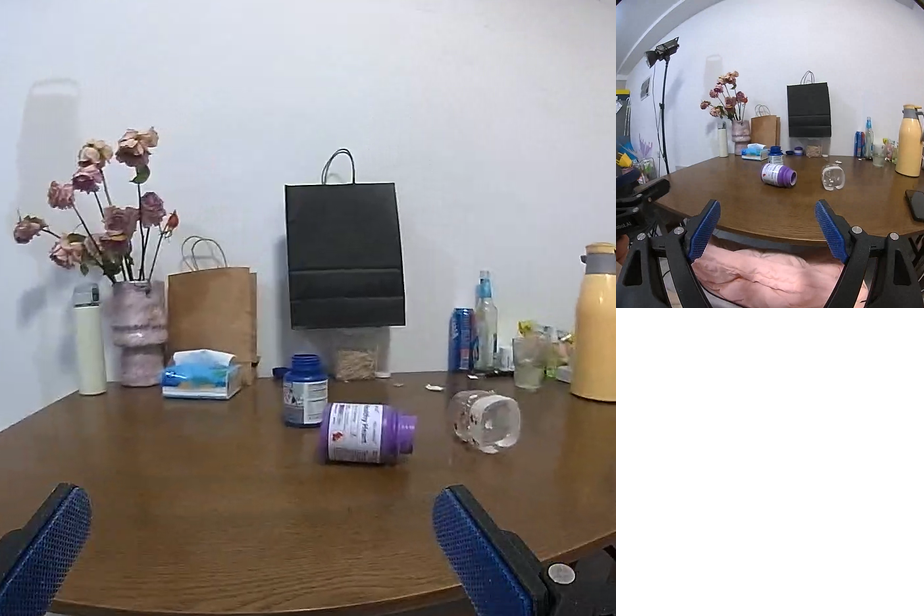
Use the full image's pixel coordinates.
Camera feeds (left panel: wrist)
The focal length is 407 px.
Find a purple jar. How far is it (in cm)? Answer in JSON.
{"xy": [364, 434], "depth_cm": 41.8}
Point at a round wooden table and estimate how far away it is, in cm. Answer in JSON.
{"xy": [198, 510], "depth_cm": 34.2}
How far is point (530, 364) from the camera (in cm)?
71.5
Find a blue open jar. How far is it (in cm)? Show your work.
Position in the image: (304, 390)
Edge pixels: (283, 390), (327, 391)
Size in pixels = sqrt((327 - 283)^2 + (391 - 390)^2) = 44 px
True size: about 6.2 cm
Depth = focal length * true size / size in pixels = 407 * 6.2 / 44 = 57.4 cm
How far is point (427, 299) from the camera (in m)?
0.989
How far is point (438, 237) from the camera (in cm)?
96.3
